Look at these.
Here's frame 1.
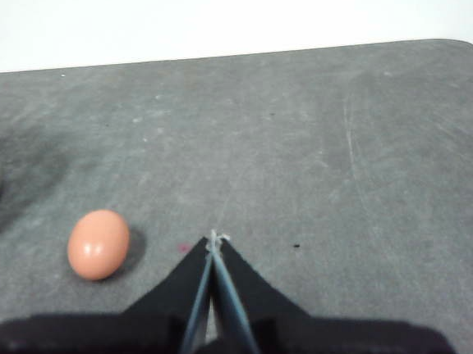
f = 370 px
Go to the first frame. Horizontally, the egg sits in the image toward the left.
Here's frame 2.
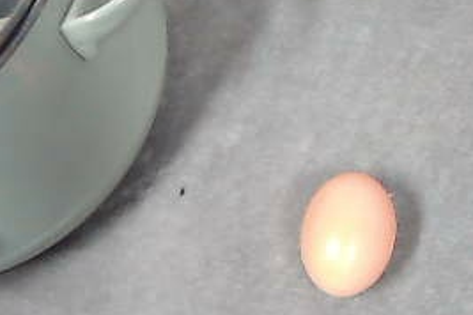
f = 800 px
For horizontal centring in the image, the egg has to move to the left.
